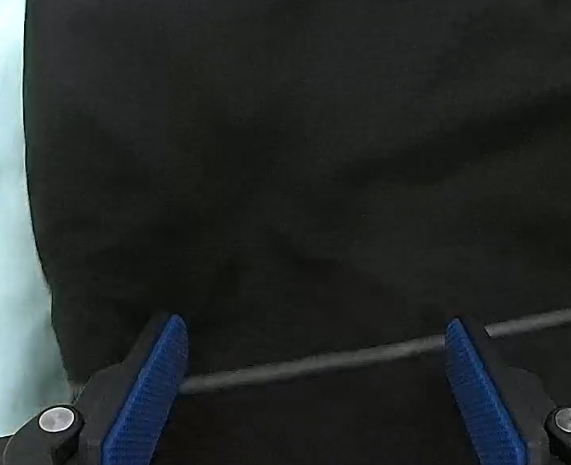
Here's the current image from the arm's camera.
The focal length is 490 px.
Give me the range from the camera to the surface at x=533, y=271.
roughly 162 mm
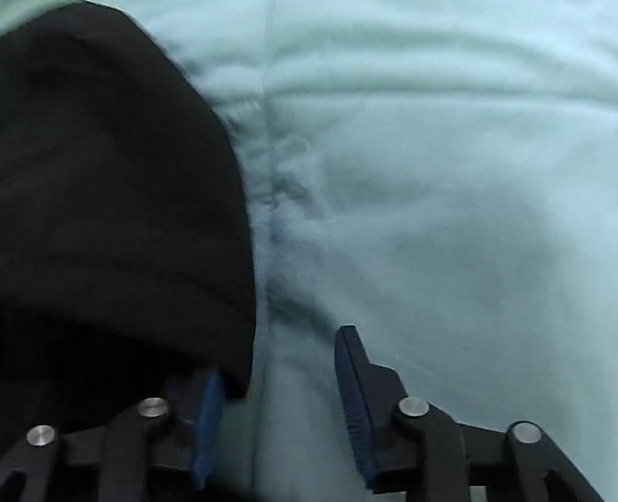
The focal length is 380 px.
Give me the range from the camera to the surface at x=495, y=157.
roughly 122 mm
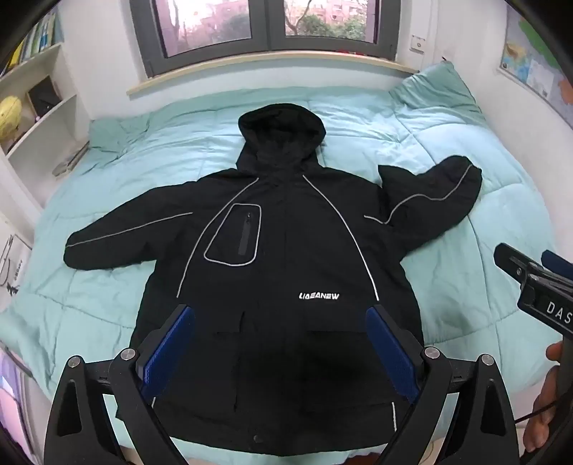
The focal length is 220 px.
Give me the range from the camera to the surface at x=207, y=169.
roughly 624 mm
